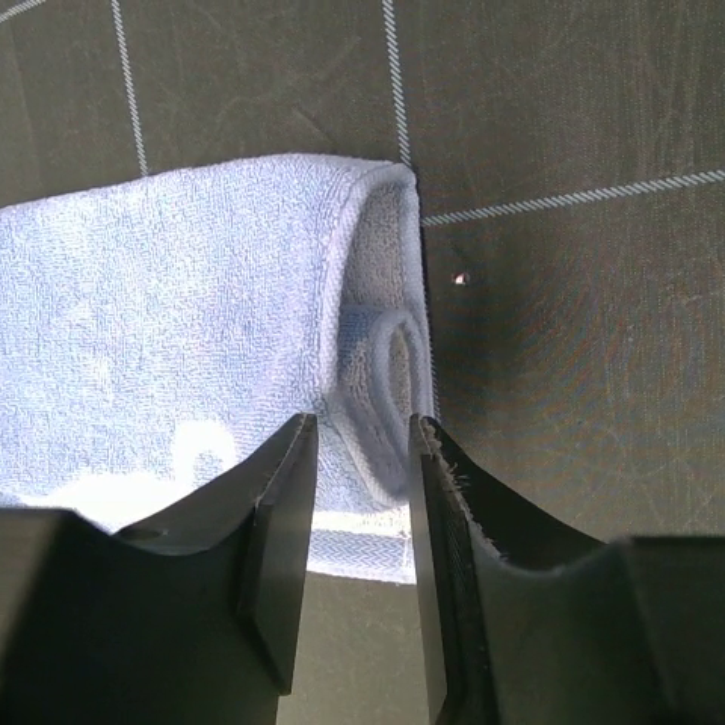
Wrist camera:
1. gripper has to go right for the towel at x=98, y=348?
no
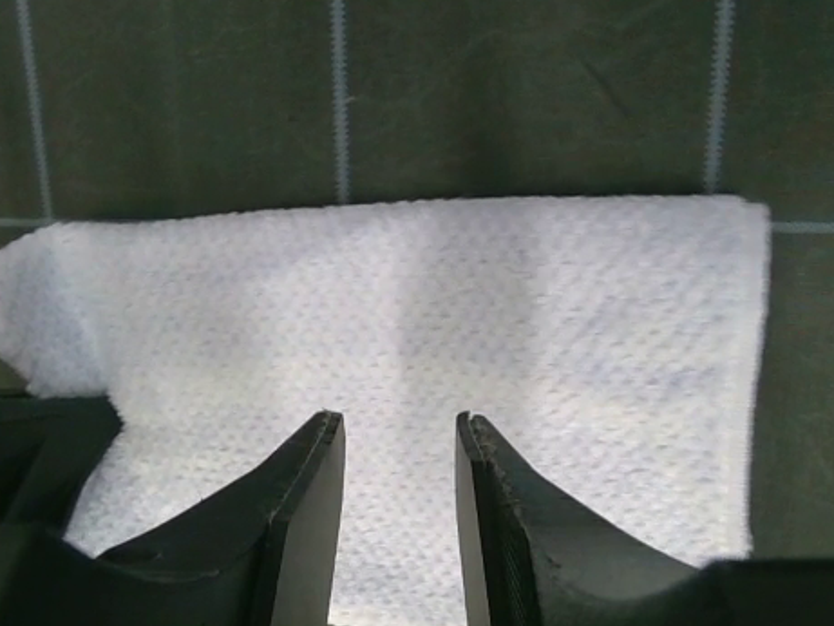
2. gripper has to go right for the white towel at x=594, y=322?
yes
